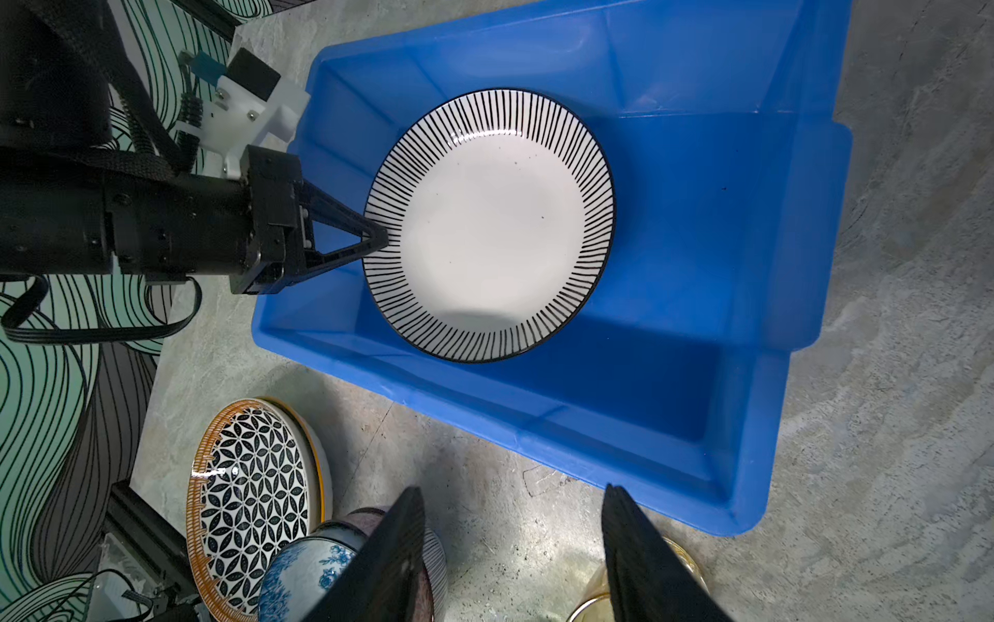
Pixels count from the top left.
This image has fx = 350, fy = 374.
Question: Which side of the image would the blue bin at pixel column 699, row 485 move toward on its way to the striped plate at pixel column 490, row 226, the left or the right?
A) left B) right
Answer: A)

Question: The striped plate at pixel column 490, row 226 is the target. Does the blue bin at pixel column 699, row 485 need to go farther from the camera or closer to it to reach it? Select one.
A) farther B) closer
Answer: A)

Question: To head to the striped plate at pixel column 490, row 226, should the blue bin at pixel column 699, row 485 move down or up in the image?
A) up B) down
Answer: A)

